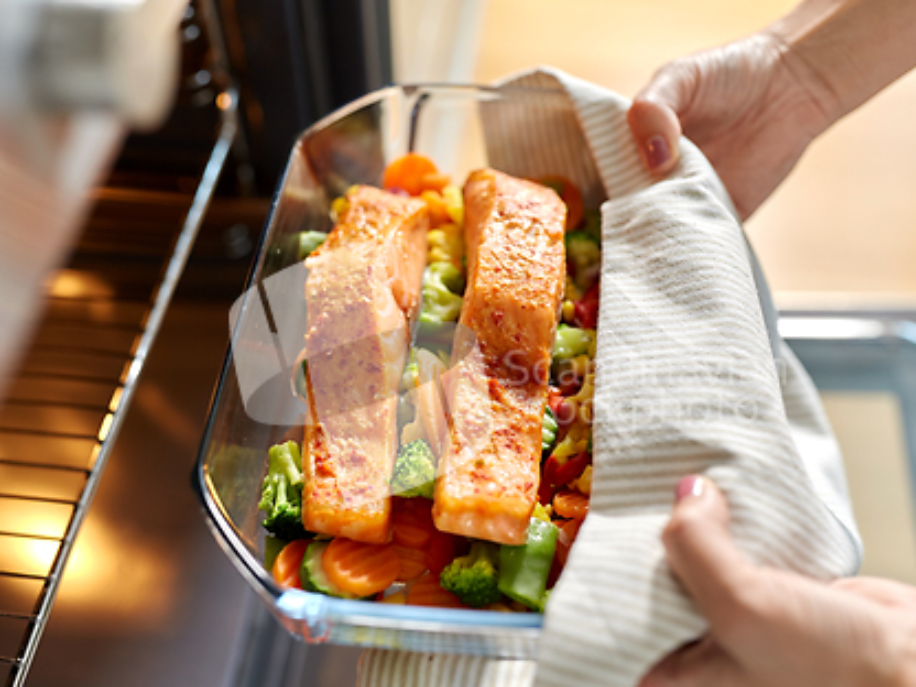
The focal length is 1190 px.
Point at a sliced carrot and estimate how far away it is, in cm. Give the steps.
Position in the image: (360, 566)
Endpoints: (322, 560), (397, 571)
Size in the image = √((397 − 322)² + (571 − 560)²) = 76 px
True size ≈ 3.3 cm
Distance = focal length × true size ÷ size in the image = 1190 × 3.3 ÷ 76 = 51.7 cm
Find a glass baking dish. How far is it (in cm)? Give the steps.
Position in the image: (278, 346)
Endpoints: (296, 633), (410, 86)
Size in the image = √((410 − 296)² + (633 − 86)²) = 559 px
True size ≈ 26.4 cm
Distance = focal length × true size ÷ size in the image = 1190 × 26.4 ÷ 559 = 56.2 cm
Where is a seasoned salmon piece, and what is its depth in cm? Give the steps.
Position in the image: (500, 355)
Endpoints: (483, 536), (518, 179)
Size in the image = √((518 − 483)² + (536 − 179)²) = 359 px
True size ≈ 17.1 cm
Distance = focal length × true size ÷ size in the image = 1190 × 17.1 ÷ 359 = 56.7 cm
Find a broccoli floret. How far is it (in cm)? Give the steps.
Position in the image: (285, 492)
Endpoints: (282, 443), (285, 540)
Size in the image = √((285 − 282)² + (540 − 443)²) = 97 px
True size ≈ 4.4 cm
Distance = focal length × true size ÷ size in the image = 1190 × 4.4 ÷ 97 = 54.0 cm
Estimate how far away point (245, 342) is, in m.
0.55
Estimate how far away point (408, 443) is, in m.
0.55
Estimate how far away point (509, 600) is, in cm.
52.8
